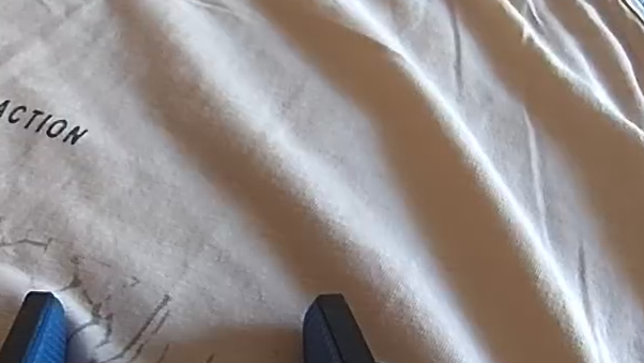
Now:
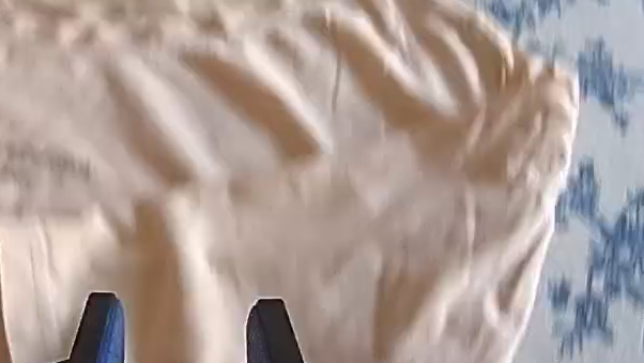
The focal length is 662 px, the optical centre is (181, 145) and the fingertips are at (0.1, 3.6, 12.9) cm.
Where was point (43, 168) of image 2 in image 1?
out of view
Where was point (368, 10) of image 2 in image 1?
out of view
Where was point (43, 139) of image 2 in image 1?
[0, 73]
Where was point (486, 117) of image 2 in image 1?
out of view
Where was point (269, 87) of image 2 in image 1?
[362, 33]
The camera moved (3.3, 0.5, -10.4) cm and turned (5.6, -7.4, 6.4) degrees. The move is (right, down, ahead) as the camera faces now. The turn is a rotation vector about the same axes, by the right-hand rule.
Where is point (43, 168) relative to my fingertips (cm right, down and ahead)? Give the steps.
Same point in image 1: out of view, so can't triangulate
Depth: about 26.4 cm
Right of the camera = (x - centre x) * depth / focal length = (43 - 181) * 26.4 / 662 = -5.5 cm
Down from the camera = (y - centre y) * depth / focal length = (168 - 145) * 26.4 / 662 = 0.9 cm
Offset = (right, down, depth) - fingertips = (-5.5, 0.9, 26.4) - (0.1, 3.6, 12.9) = (-5.6, -2.7, 13.5) cm
Would closing now pinch that exact spot? no
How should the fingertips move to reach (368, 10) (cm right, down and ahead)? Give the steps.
Same point in image 1: out of view, so can't triangulate
Depth: about 30.1 cm
Right of the camera: about 8.9 cm
Down from the camera: about -6.4 cm
Offset = (right, down, depth) - fingertips = (8.9, -6.4, 30.1) - (0.1, 3.6, 12.9) = (8.8, -10.0, 17.2) cm
Would closing now pinch that exact spot? no
